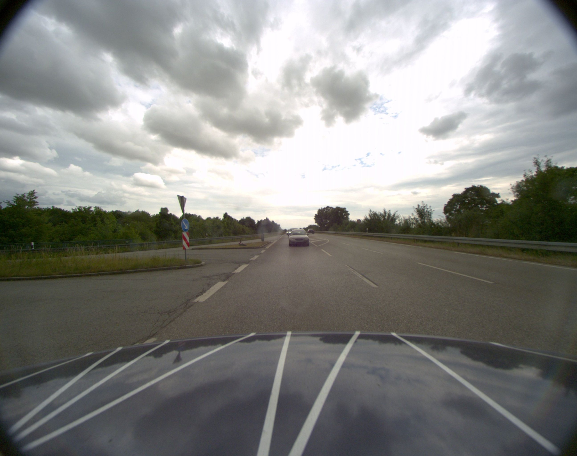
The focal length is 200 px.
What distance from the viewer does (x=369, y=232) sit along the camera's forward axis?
28267 mm

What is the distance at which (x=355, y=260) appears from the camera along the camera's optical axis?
9.81m

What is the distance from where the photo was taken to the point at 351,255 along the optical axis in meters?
11.5

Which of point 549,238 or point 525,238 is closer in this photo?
point 549,238

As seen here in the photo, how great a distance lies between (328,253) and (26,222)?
33221 millimetres

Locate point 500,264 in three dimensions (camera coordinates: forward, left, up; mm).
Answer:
(7923, -8261, -1330)

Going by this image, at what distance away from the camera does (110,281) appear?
697cm

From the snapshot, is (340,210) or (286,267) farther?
(340,210)

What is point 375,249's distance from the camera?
47.2ft

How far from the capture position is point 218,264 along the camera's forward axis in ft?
32.8

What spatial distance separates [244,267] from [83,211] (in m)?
58.8

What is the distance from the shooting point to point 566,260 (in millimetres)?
7053

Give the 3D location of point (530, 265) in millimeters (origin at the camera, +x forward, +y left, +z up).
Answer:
(7489, -8917, -1314)

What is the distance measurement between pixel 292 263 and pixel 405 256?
5.91m

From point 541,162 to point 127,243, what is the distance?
1229 inches

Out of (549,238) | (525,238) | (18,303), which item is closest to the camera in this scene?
(18,303)

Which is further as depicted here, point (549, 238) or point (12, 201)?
point (12, 201)

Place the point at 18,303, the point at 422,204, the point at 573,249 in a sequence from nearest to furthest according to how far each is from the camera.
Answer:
1. the point at 18,303
2. the point at 573,249
3. the point at 422,204

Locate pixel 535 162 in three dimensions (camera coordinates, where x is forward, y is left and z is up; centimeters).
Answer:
(1003, -1216, 336)

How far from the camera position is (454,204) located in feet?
124

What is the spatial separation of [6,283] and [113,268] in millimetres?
2831

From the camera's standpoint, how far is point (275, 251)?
48.0 ft

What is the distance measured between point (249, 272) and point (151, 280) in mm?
3335
